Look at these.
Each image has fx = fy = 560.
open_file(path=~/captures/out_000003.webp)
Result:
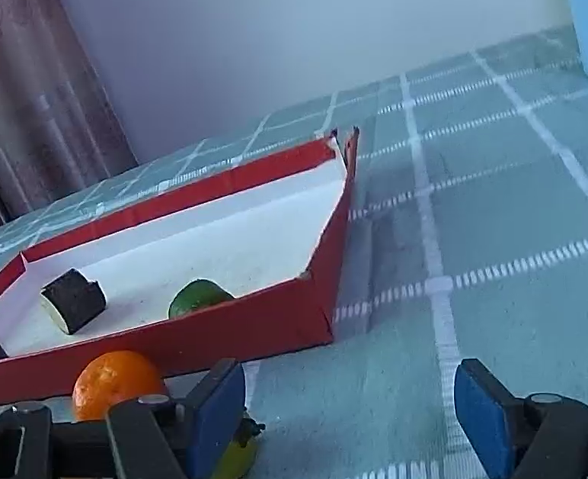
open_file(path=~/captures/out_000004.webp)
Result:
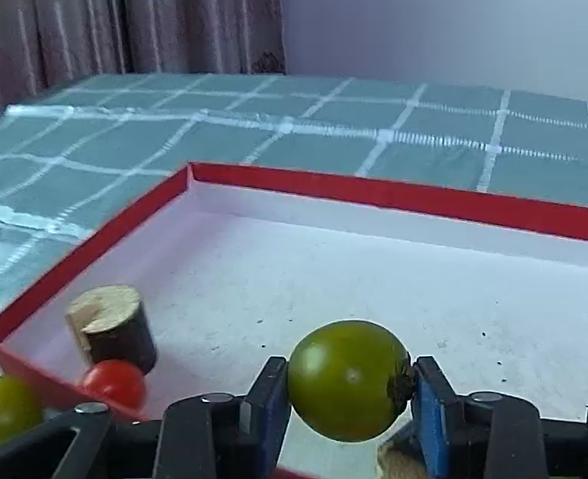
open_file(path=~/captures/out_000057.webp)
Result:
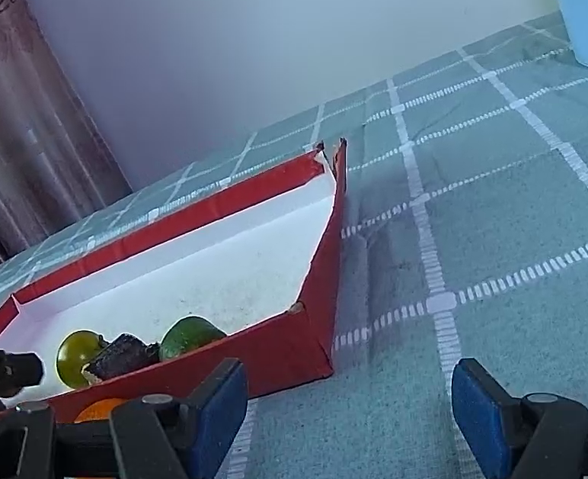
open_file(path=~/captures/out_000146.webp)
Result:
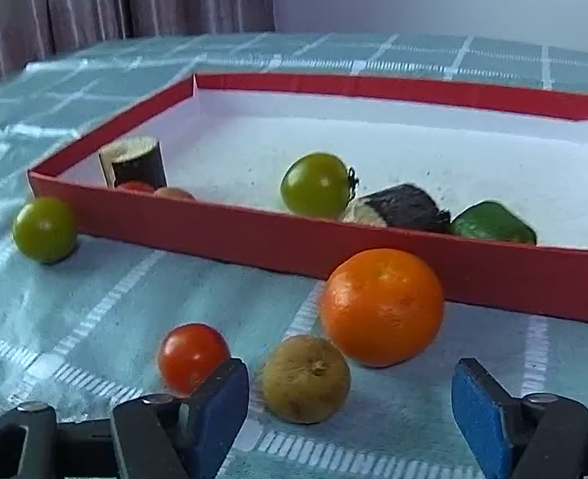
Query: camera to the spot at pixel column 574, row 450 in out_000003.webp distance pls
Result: 0.071 metres
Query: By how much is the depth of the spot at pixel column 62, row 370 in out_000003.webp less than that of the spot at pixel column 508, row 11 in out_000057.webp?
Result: 0.694 metres
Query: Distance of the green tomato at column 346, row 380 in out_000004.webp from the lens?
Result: 0.126 metres
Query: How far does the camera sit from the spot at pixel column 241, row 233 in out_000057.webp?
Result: 0.411 metres
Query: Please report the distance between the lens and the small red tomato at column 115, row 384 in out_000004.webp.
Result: 0.212 metres
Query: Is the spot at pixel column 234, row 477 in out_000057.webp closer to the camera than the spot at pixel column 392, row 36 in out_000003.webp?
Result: yes
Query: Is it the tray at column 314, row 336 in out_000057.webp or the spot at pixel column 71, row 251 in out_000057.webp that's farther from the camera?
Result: the spot at pixel column 71, row 251 in out_000057.webp
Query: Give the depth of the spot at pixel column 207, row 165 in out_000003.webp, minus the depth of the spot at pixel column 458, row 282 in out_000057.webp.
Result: 0.342 metres
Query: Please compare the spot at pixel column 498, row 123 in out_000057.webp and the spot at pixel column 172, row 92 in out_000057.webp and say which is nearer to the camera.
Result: the spot at pixel column 498, row 123 in out_000057.webp
